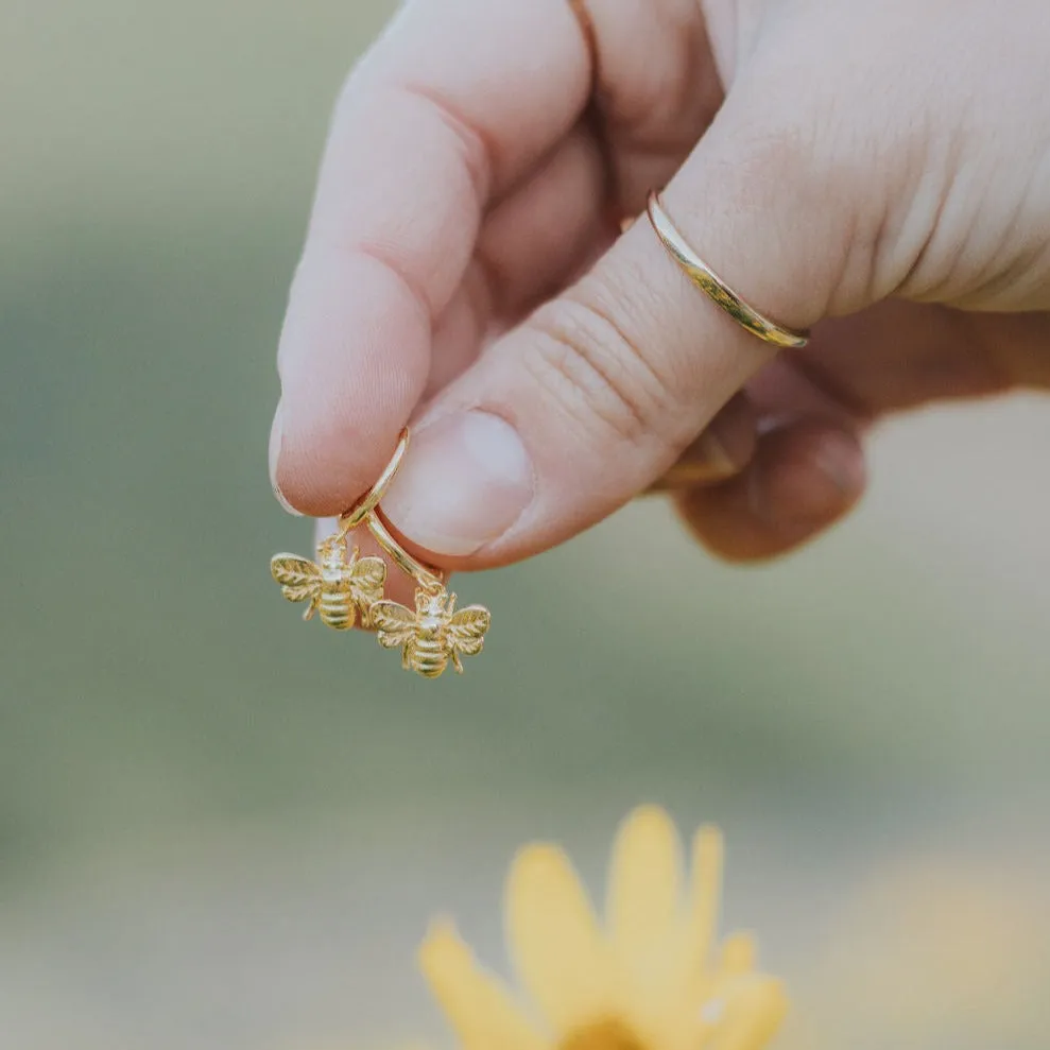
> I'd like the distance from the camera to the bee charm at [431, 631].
That's 7.7 inches.
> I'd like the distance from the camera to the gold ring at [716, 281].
That's 7.6 inches.
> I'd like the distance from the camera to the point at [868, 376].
That's 10.8 inches.
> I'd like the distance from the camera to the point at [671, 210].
That's 7.6 inches.
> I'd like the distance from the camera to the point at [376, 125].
That's 8.9 inches.
